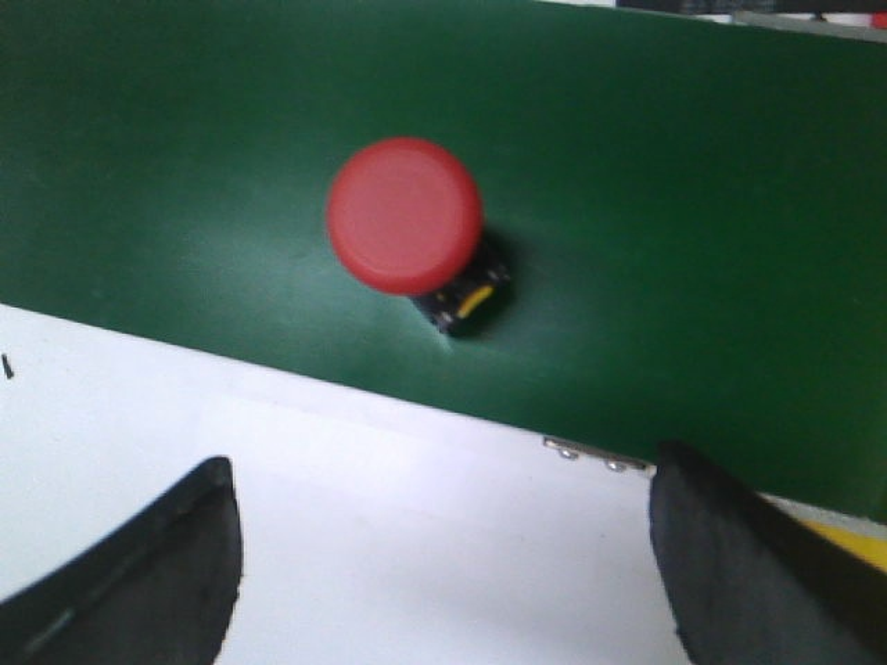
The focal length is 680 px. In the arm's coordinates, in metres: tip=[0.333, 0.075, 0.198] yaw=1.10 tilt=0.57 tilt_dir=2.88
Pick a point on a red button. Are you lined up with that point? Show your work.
Red button: pixel (405, 214)
Spot straight below the gripper: (512, 473)
Gap right in the image ≈ -0.016 m
Gap up in the image ≈ 0.066 m
Image right, in the arm's axes = (cos(yaw), sin(yaw)) = (cos(1.10), sin(1.10)) = (0.454, 0.891)
Image up, in the arm's axes = (-sin(yaw), cos(yaw)) = (-0.891, 0.454)
Move = gap right × image right + gap up × image up = -0.016 × (0.454, 0.891) + 0.066 × (-0.891, 0.454) = (-0.066, 0.016) m
Goal = tip + move = (0.333, 0.075) + (-0.066, 0.016) = (0.267, 0.091) m
Distance to move = √((-0.066)² + 0.016²) = 0.068 m
Lined up (within 0.02 m)? 0.068 ≥ 0.02, so no
